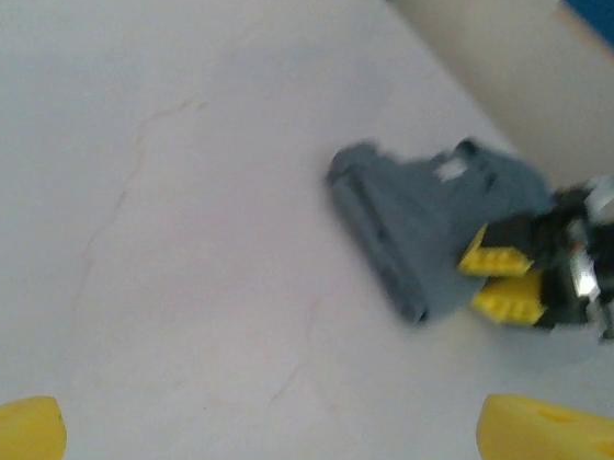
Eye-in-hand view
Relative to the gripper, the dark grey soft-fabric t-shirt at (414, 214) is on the right.
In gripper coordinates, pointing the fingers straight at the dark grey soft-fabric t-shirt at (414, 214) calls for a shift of 13.1 centimeters right and 5.9 centimeters down.
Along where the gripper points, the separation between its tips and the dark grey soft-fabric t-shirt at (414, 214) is 29.6 centimeters.
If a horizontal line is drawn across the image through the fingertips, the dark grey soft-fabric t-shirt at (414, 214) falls above it.
